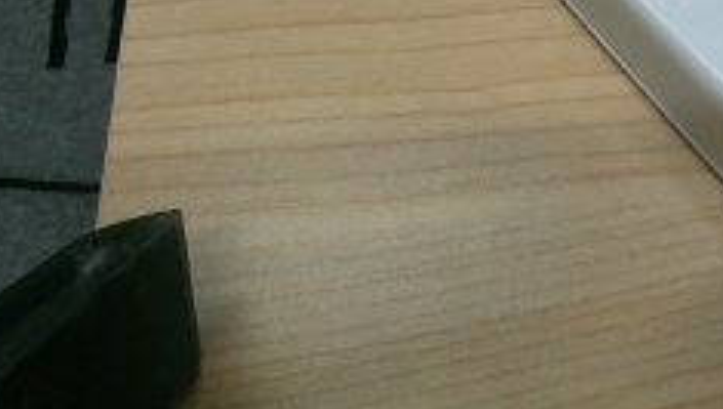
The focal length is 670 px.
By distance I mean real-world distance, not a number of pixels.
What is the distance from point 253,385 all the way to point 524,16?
81mm

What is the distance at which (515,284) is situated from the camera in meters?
0.101

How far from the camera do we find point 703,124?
0.337 ft

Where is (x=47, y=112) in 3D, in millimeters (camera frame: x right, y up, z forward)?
(-366, 109, 853)

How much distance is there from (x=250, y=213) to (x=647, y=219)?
65 millimetres

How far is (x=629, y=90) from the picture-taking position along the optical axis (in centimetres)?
11.3

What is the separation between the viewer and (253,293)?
107mm

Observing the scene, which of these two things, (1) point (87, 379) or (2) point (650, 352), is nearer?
(1) point (87, 379)

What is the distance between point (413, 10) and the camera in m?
0.127

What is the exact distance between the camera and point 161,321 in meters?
0.081

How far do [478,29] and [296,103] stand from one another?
36 mm

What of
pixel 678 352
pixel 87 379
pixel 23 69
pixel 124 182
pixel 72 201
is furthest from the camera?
pixel 23 69

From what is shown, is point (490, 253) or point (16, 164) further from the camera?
point (16, 164)

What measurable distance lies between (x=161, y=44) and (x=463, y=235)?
67mm

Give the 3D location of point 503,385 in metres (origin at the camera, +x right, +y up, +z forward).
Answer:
(0.021, -0.026, 0.095)

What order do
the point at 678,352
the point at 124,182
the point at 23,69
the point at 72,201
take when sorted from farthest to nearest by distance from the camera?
the point at 23,69 → the point at 72,201 → the point at 124,182 → the point at 678,352

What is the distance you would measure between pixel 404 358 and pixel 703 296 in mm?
47

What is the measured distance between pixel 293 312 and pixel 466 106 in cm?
4.6

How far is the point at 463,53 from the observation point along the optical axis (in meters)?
0.121

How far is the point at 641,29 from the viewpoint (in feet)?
0.350

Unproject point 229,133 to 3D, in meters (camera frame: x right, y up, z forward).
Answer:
(-0.022, 0.012, 0.120)

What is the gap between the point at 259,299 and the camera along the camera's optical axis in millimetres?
106
